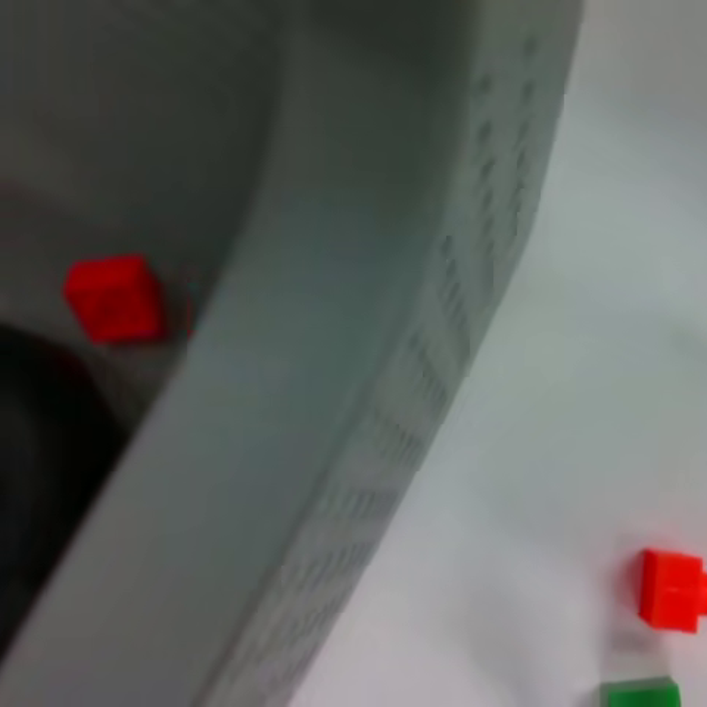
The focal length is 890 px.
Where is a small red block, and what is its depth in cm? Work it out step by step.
Location: (114, 298)
Endpoints: (108, 258), (119, 342)
Size in the image = √((119 - 108)² + (342 - 258)²) = 85 px
Physical size ≈ 1.9 cm
Depth = focal length × physical size / size in the image = 890 × 1.9 / 85 = 19.9 cm
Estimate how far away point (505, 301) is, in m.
0.207
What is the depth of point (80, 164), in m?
0.213
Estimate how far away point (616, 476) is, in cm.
20.1
